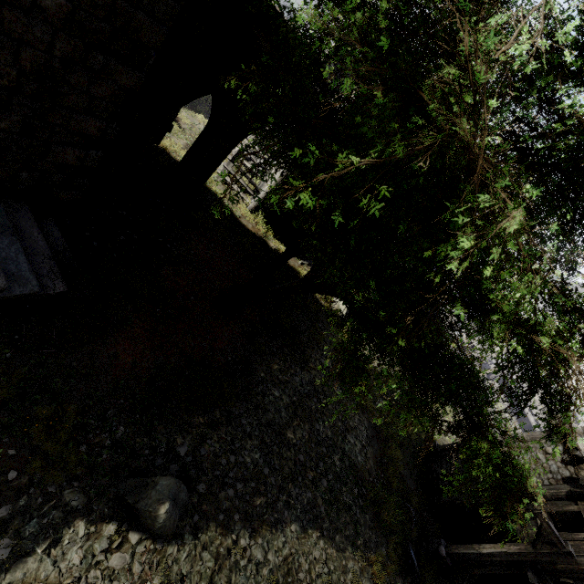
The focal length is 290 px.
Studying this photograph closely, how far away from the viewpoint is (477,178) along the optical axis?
2334 mm

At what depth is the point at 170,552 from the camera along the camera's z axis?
5.23 meters

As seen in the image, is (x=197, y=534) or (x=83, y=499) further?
(x=197, y=534)

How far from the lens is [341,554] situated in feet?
25.6

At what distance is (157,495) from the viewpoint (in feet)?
16.1

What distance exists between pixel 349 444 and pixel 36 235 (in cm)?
1112

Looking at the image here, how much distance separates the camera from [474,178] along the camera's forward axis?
7.68ft

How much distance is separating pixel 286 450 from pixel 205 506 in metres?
2.88

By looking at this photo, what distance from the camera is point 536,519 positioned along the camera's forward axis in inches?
408

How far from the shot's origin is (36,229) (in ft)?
20.6

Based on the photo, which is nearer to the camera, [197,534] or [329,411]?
[197,534]

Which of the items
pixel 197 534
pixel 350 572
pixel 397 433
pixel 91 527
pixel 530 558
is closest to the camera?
pixel 91 527

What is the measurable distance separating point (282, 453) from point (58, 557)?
509 centimetres

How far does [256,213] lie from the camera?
48.9 feet

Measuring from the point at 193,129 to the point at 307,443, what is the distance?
54.3 ft

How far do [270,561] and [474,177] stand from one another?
8139 mm

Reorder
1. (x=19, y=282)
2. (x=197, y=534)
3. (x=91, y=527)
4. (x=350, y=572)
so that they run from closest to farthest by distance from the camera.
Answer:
1. (x=91, y=527)
2. (x=19, y=282)
3. (x=197, y=534)
4. (x=350, y=572)

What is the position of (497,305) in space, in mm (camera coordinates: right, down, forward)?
(2685, 173, 3811)

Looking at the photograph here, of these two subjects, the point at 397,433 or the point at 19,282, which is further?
the point at 397,433

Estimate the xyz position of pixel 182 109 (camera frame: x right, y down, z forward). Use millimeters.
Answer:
(-6131, -10150, 16281)

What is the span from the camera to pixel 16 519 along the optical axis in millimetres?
4234

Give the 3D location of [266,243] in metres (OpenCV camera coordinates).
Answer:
(-1.25, -2.44, 14.59)

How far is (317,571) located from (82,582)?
204 inches
